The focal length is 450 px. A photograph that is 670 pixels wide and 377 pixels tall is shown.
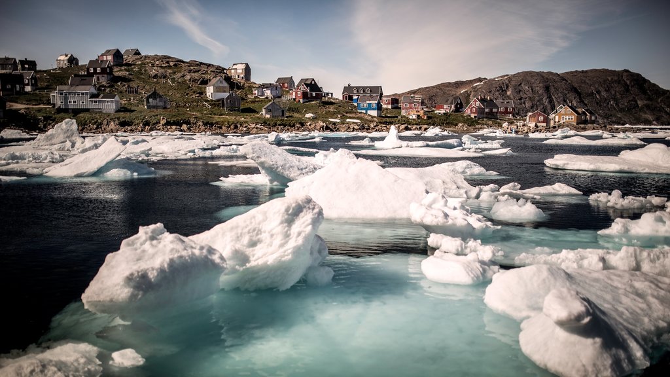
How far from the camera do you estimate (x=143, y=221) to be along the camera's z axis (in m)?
14.8

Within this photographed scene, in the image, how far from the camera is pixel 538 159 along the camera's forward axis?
38.2m

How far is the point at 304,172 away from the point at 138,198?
23.6 feet

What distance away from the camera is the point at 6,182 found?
22.8 m

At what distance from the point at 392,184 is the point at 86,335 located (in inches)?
410

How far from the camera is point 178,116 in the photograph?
75.2 m

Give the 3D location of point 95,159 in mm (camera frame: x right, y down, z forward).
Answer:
(-12956, -1577, 24156)

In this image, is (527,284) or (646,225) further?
(646,225)

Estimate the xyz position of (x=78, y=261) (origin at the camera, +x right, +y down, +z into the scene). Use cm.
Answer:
(-611, 174, 1062)

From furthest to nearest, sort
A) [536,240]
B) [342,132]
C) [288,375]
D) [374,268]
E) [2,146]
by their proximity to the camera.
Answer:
[342,132]
[2,146]
[536,240]
[374,268]
[288,375]

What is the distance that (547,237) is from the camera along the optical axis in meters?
12.8

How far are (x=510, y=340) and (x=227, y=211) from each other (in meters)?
11.7

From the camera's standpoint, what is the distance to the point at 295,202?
8.77m

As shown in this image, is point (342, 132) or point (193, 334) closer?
point (193, 334)

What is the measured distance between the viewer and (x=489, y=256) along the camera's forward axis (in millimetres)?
10094

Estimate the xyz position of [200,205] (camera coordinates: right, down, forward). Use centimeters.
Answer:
(-535, 66, 1775)

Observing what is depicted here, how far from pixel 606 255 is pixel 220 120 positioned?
6998 cm

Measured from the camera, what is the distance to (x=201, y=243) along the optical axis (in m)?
8.47

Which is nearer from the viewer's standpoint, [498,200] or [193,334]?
[193,334]

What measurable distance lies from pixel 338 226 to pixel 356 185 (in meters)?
1.88

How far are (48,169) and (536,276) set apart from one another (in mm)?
27061

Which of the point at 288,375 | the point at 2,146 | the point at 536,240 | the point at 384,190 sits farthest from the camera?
the point at 2,146

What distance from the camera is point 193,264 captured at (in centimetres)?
724
